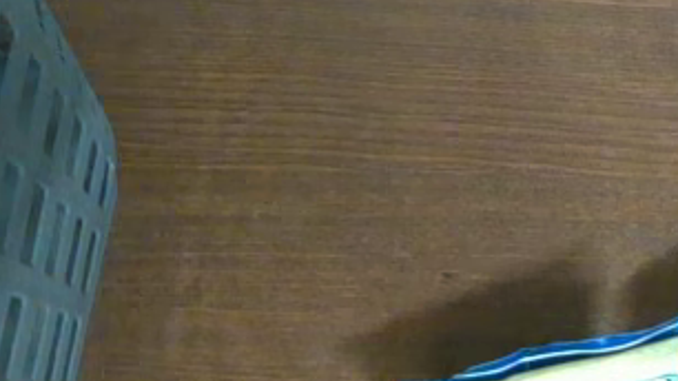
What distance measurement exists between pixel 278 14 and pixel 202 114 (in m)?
0.070

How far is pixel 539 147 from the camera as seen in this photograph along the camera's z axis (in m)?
0.380

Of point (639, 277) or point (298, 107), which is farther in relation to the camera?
point (298, 107)

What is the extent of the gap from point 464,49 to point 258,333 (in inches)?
7.39

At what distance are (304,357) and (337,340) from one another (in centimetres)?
1.8

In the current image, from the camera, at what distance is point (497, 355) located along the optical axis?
0.350 meters

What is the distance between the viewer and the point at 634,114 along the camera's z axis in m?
0.383

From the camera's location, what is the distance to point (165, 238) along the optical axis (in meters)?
0.377

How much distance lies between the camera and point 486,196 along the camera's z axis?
1.227 feet

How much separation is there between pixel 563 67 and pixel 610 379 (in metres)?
0.180

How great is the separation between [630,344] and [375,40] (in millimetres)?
211

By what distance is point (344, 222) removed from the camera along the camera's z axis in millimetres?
374

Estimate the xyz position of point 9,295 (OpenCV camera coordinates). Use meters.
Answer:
(-0.109, 0.036, 0.262)

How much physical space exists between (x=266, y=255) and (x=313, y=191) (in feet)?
0.132

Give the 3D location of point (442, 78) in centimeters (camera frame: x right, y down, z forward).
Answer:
(5.7, -6.1, 39.5)

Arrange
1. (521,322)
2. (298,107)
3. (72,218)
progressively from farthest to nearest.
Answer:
1. (298,107)
2. (521,322)
3. (72,218)

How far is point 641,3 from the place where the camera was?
402 mm

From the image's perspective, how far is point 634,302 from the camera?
1.157 feet

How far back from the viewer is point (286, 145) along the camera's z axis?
15.28 inches

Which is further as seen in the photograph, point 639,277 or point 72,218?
point 639,277

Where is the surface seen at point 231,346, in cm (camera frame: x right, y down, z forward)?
(-5.0, 7.6, 35.9)

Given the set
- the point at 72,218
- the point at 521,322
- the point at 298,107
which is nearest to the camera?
the point at 72,218

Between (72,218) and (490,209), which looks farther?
(490,209)
